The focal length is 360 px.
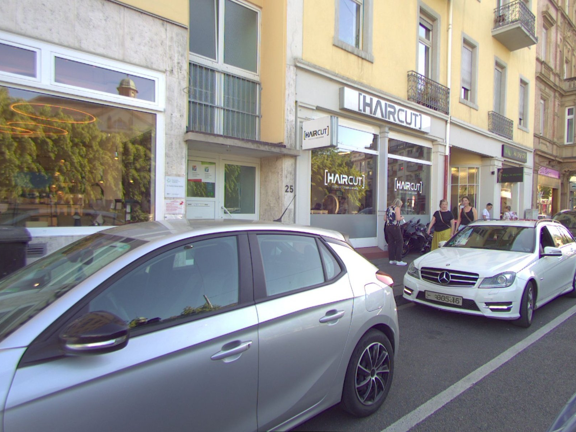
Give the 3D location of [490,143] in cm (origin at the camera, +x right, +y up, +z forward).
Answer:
(819, 283, 1414)

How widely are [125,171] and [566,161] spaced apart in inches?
929

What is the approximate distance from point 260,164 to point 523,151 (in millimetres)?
14205

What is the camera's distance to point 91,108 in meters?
5.89

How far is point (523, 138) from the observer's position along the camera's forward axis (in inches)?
648

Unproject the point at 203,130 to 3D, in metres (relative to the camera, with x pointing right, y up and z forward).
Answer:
(-1.48, 1.46, 6.35)

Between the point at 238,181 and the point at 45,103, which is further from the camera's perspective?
the point at 238,181

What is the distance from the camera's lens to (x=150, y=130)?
6.59 meters

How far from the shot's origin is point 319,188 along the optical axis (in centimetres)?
1543

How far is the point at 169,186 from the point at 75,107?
6.55ft

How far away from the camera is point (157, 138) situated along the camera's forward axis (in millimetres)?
6108

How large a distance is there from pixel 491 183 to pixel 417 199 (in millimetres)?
3960

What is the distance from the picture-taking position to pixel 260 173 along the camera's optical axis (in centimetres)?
835

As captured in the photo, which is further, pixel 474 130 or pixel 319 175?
pixel 319 175

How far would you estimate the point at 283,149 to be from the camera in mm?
7432

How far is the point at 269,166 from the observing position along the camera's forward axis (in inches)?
321

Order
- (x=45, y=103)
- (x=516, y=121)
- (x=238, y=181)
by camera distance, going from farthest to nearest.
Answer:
(x=516, y=121) → (x=238, y=181) → (x=45, y=103)

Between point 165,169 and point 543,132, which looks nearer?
point 165,169

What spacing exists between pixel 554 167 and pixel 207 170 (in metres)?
20.7

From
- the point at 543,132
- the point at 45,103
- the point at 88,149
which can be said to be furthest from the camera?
the point at 543,132

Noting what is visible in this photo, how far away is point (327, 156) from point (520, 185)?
9921mm

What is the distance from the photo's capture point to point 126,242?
75.2 inches

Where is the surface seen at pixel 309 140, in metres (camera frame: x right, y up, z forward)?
(0.47, 1.59, 7.80)
